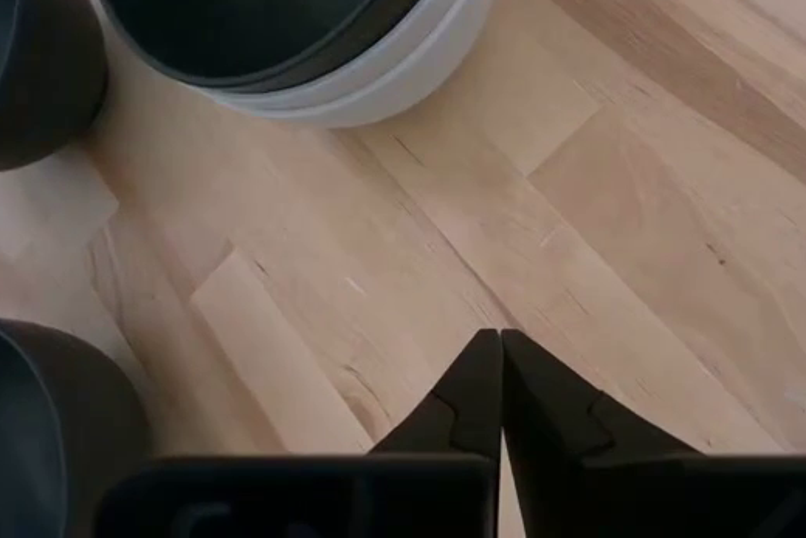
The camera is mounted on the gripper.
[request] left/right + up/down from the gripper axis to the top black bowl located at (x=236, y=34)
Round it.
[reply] 11 centimetres to the left and 7 centimetres up
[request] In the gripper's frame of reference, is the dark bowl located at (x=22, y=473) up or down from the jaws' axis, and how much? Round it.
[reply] 15 centimetres down
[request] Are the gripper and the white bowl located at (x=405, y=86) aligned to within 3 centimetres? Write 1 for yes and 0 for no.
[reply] 0
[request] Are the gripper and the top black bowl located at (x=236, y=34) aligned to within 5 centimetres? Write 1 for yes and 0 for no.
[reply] 0
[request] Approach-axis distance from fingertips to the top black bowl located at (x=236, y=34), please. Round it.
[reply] 15 centimetres
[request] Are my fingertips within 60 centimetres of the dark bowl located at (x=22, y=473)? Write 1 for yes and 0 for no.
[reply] 1
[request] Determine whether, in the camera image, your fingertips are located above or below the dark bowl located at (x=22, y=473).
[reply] above
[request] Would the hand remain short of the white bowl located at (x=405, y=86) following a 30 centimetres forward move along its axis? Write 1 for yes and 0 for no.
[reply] 0
